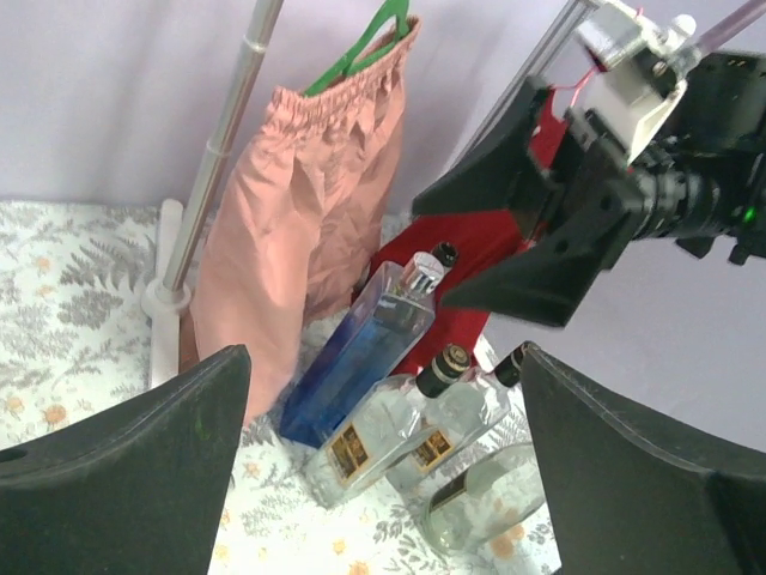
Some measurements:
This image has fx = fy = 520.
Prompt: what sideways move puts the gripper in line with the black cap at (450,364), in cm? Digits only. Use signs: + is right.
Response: 5.1

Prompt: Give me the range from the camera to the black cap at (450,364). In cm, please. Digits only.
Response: 46.1

